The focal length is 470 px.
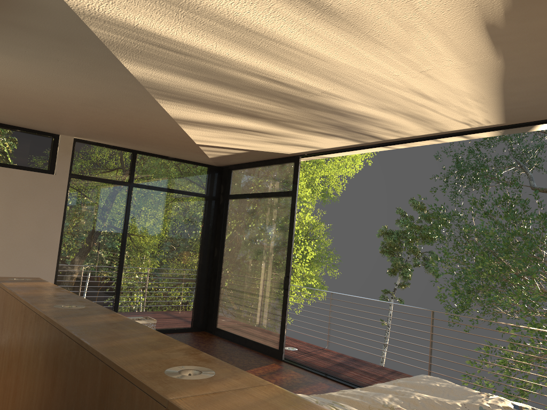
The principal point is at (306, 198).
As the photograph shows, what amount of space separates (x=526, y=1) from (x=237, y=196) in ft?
18.8

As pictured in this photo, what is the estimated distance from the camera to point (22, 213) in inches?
215

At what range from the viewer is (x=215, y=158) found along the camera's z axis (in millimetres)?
5918

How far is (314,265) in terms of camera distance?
1720 centimetres

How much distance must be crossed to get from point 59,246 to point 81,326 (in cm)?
449

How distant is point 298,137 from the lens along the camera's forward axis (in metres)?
4.19

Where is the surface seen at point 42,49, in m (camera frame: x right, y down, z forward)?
(-1.01, -0.57, 1.80)

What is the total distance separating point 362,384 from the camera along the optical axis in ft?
16.0

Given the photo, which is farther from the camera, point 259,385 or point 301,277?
point 301,277

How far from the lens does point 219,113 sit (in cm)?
292

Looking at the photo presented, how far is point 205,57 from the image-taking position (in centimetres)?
179

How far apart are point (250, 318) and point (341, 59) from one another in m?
4.92

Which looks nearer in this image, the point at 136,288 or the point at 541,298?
the point at 136,288

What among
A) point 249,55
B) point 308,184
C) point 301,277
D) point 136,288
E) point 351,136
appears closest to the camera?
point 249,55

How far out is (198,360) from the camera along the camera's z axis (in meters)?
1.49

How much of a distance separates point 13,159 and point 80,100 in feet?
10.8

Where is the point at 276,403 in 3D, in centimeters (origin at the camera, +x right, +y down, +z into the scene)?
(-7, 50, 114)

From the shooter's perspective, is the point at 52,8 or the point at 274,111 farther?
the point at 274,111

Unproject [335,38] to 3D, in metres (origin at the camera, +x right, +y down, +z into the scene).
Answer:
(0.10, -0.55, 1.62)

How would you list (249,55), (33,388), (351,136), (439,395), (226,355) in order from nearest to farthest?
(249,55), (33,388), (439,395), (351,136), (226,355)

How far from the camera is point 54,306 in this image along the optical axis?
228cm

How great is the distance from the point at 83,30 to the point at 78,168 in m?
4.98

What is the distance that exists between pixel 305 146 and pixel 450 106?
2133mm
